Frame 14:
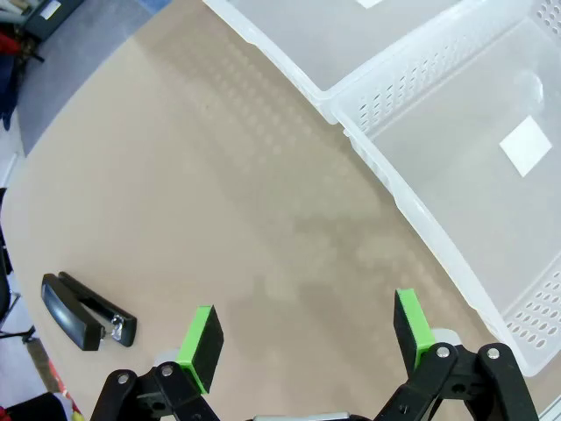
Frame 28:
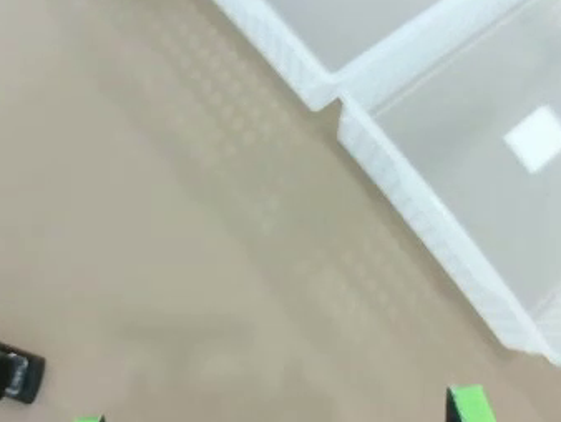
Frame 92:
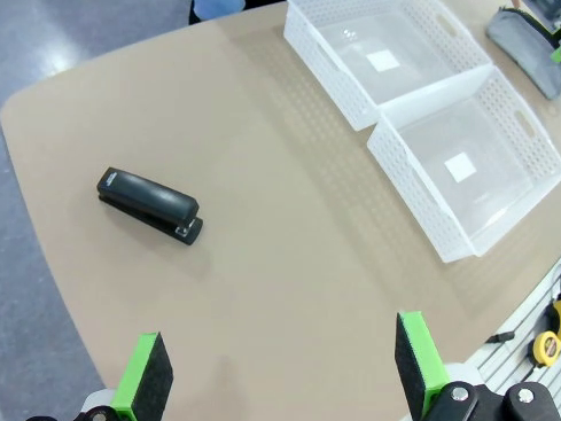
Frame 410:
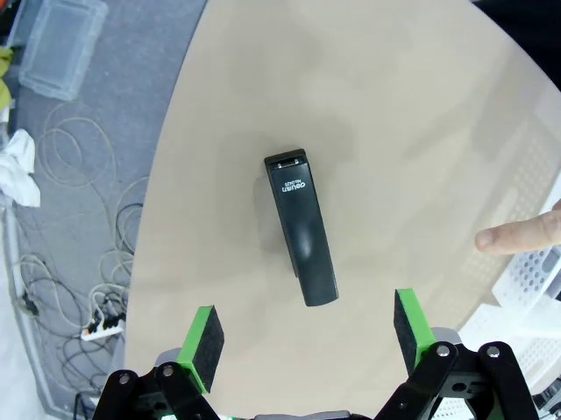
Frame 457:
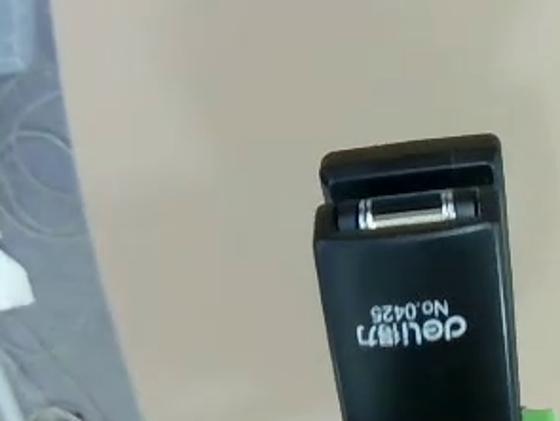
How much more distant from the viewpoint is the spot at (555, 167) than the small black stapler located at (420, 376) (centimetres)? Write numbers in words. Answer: nineteen centimetres
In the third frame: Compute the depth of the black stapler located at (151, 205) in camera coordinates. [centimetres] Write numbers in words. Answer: forty centimetres
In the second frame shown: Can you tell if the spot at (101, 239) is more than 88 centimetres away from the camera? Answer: nope
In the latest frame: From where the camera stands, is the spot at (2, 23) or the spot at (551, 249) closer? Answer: the spot at (551, 249)
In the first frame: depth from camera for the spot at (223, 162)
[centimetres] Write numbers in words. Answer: twenty-seven centimetres
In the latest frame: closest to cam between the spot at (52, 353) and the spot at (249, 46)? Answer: the spot at (249, 46)
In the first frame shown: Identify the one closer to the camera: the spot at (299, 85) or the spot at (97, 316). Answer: the spot at (299, 85)
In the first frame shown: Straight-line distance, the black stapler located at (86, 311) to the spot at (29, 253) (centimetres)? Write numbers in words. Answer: eighteen centimetres
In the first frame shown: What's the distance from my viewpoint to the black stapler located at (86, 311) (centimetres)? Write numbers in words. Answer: twenty-four centimetres
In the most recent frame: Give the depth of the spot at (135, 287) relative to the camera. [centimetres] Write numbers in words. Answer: thirty-five centimetres
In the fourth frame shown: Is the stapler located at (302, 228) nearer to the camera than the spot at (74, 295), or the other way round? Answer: the stapler located at (302, 228)
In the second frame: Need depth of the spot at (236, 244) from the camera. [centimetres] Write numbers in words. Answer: thirty-nine centimetres
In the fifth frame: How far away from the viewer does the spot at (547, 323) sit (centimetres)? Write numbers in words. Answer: thirty-two centimetres
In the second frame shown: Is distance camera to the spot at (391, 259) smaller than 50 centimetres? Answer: yep
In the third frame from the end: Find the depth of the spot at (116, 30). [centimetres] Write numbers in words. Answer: one hundred sixty-seven centimetres
